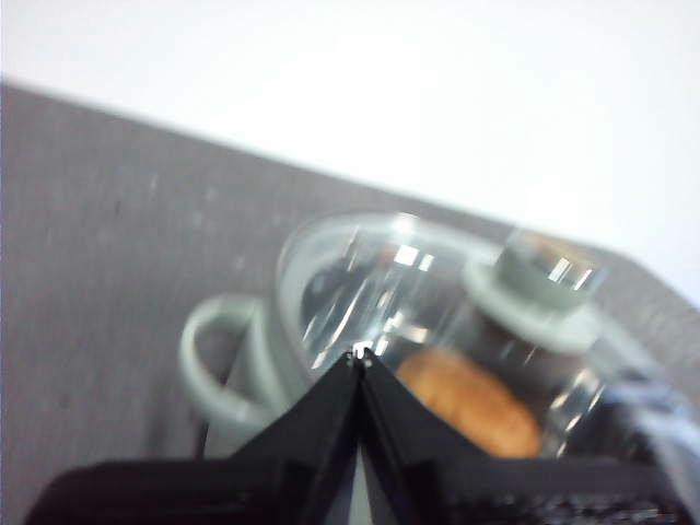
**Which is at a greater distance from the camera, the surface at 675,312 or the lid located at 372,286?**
The surface at 675,312

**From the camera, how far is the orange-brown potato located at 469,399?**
~295 millimetres

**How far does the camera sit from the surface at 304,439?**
~84 millimetres

